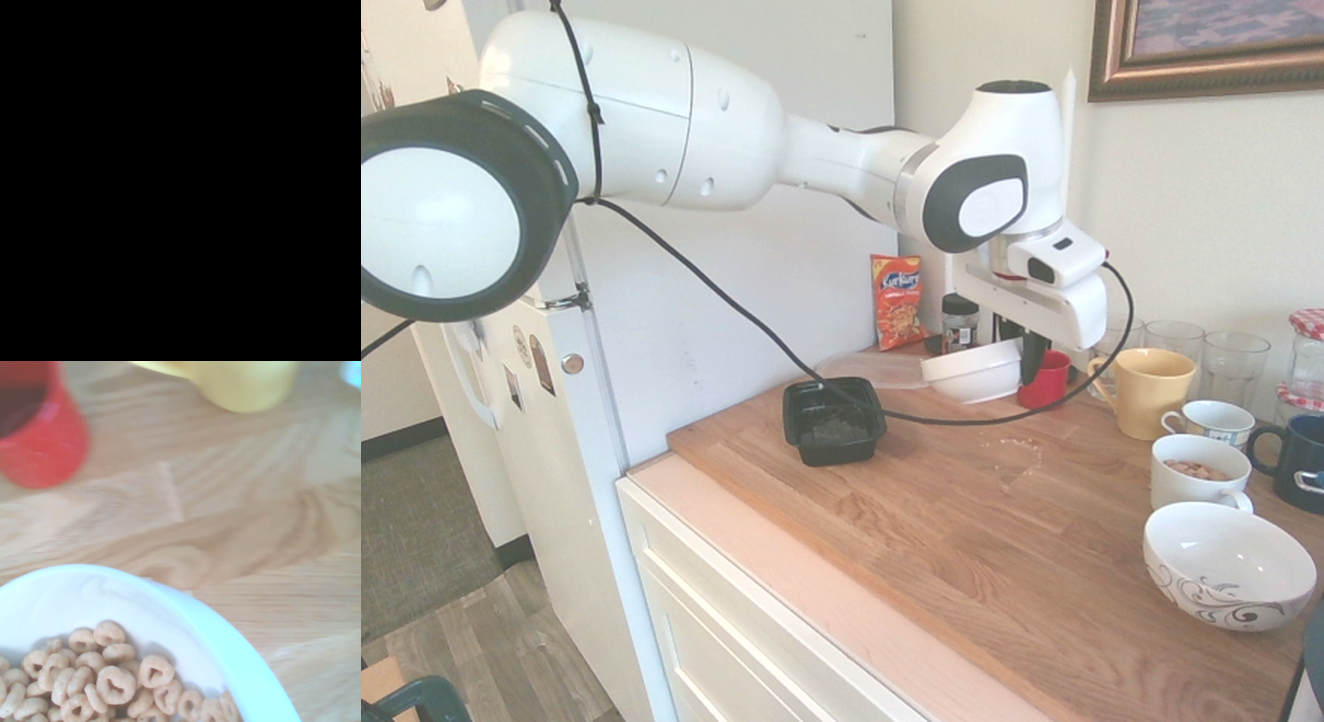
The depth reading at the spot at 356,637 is 29.9 centimetres.
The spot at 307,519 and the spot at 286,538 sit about 2.0 centimetres from each other.
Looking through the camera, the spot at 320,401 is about 34.2 centimetres away.
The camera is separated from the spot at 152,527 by 32.8 centimetres.
